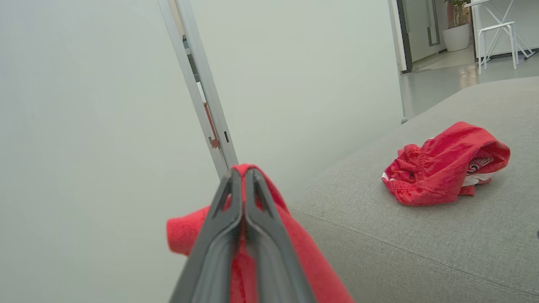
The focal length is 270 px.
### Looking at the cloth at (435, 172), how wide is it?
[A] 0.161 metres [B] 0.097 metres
[B]

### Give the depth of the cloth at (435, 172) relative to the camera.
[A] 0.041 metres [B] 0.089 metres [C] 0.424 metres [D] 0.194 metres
[C]

